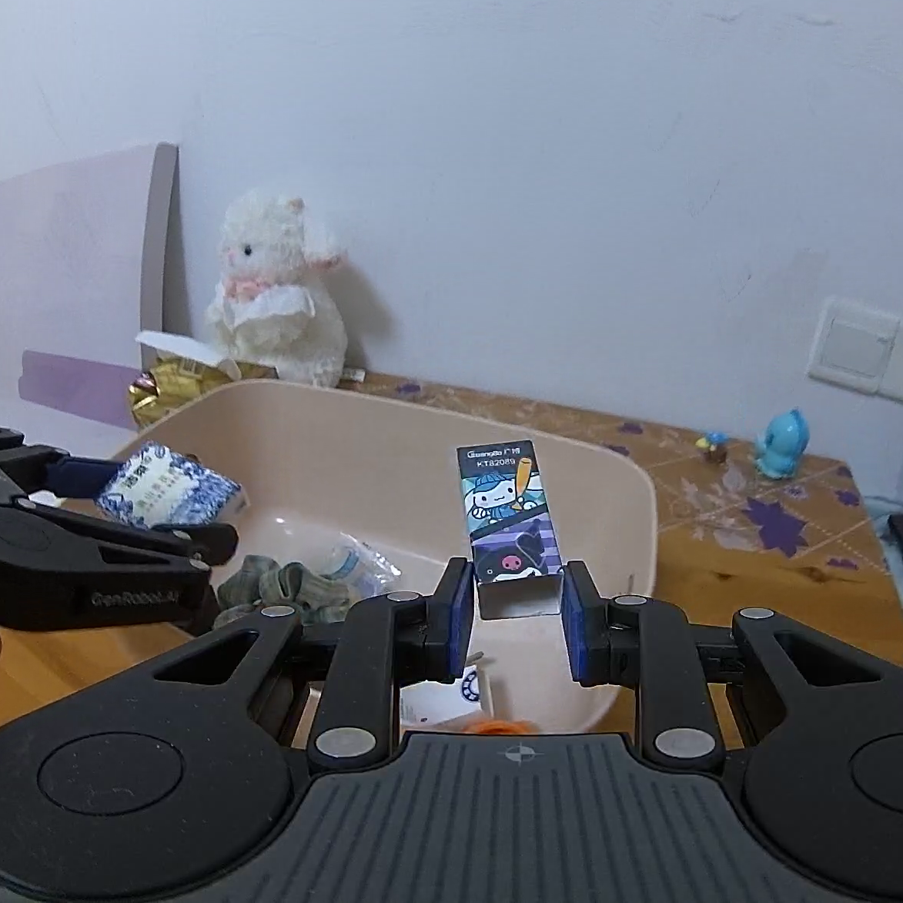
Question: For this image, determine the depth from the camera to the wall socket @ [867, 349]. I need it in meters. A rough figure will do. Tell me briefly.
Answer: Depth: 0.52 m.

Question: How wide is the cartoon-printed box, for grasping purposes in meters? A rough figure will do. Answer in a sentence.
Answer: I'd put it at 0.02 m.

